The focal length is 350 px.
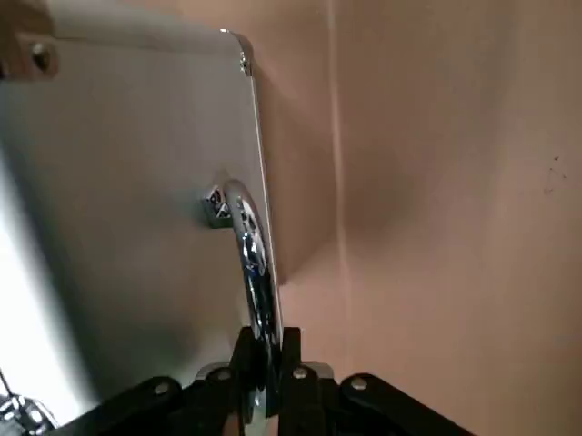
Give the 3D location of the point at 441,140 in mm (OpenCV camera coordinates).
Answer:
(129, -69, 303)

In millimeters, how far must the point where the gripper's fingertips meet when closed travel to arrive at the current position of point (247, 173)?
163

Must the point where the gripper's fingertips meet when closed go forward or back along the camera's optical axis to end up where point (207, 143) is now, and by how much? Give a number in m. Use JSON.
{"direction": "forward", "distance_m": 0.051}

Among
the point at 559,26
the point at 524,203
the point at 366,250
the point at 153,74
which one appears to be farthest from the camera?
the point at 366,250

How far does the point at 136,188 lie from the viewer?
0.144 meters

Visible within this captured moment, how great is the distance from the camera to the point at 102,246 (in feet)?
0.414

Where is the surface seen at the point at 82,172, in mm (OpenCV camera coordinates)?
(-71, -16, 118)

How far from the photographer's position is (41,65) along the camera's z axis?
104 millimetres

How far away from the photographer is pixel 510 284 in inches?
13.21

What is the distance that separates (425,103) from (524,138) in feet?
0.280

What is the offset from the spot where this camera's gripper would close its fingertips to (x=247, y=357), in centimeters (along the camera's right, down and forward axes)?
(-0.7, -0.6, -3.2)

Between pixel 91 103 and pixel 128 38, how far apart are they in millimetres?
39

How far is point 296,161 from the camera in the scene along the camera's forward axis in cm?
34.1

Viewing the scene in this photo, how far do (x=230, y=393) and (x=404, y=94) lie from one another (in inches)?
10.84

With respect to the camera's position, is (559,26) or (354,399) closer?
(354,399)

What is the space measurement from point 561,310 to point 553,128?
17.5 cm

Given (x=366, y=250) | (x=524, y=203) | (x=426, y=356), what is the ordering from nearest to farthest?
(x=524, y=203)
(x=366, y=250)
(x=426, y=356)

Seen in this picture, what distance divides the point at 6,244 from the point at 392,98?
284 millimetres

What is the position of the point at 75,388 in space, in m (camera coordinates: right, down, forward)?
(-0.073, 0.057, 0.117)

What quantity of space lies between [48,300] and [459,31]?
0.313m

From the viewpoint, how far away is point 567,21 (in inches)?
9.99

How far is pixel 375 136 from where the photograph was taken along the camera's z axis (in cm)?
31.5

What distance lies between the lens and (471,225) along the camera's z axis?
324 mm

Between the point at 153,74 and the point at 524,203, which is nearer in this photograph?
the point at 153,74

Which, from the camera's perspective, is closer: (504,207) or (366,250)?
(504,207)

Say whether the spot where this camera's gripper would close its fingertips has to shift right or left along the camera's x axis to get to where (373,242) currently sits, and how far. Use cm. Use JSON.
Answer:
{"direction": "right", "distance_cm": 9.0}

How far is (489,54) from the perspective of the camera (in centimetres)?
27.2
